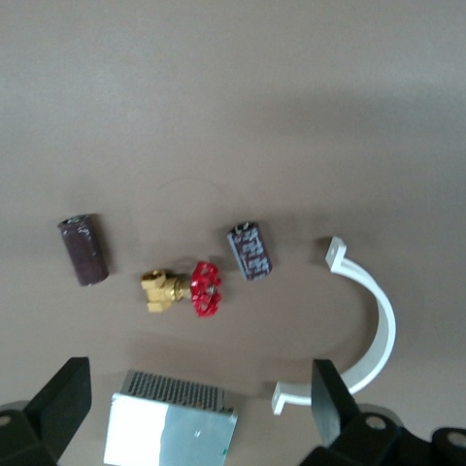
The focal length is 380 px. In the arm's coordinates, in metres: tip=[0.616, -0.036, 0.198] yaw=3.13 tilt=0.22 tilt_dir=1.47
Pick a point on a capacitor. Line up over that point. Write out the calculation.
Capacitor: at (244, 237)
Going straight down, the gripper lands at: (217, 238)
Offset right in the picture ~ 0.025 m
Offset up in the picture ~ 0.009 m
Picture right, in the arm's axes = (cos(yaw), sin(yaw)) = (cos(3.13), sin(3.13)) = (-1.000, 0.012)
Picture up, in the arm's axes = (-sin(yaw), cos(yaw)) = (-0.012, -1.000)
Move = offset right * picture right + offset up * picture up = 0.025 * (-1.000, 0.012) + 0.009 * (-0.012, -1.000) = (-0.025, -0.009) m
Goal = tip + move = (0.616, -0.036) + (-0.025, -0.009) = (0.591, -0.045) m
Length of the move = sqrt((-0.025)**2 + (-0.009)**2) = 0.027 m
Lined up before moving (within 0.02 m)? 0.027 >= 0.02, so no
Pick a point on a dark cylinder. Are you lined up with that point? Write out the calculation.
Dark cylinder: at (80, 238)
Going straight down, the gripper lands at: (217, 238)
Offset right in the picture ~ -0.122 m
Offset up in the picture ~ 0.010 m
Picture right, in the arm's axes = (cos(yaw), sin(yaw)) = (cos(3.13), sin(3.13)) = (-1.000, 0.012)
Picture up, in the arm's axes = (-sin(yaw), cos(yaw)) = (-0.012, -1.000)
Move = offset right * picture right + offset up * picture up = -0.122 * (-1.000, 0.012) + 0.010 * (-0.012, -1.000) = (0.122, -0.011) m
Goal = tip + move = (0.616, -0.036) + (0.122, -0.011) = (0.738, -0.047) m
Length of the move = sqrt(0.122**2 + (-0.011)**2) = 0.122 m
Lined up (within 0.02 m)? 0.122 >= 0.02, so no
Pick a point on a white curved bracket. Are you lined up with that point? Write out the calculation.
White curved bracket: at (295, 393)
Going straight down, the gripper lands at: (217, 238)
Offset right in the picture ~ 0.079 m
Offset up in the picture ~ -0.171 m
Picture right, in the arm's axes = (cos(yaw), sin(yaw)) = (cos(3.13), sin(3.13)) = (-1.000, 0.012)
Picture up, in the arm's axes = (-sin(yaw), cos(yaw)) = (-0.012, -1.000)
Move = offset right * picture right + offset up * picture up = 0.079 * (-1.000, 0.012) + (-0.171) * (-0.012, -1.000) = (-0.077, 0.172) m
Goal = tip + move = (0.616, -0.036) + (-0.077, 0.172) = (0.539, 0.136) m
Length of the move = sqrt((-0.077)**2 + 0.172**2) = 0.188 m
Lined up (within 0.02 m)? 0.188 >= 0.02, so no
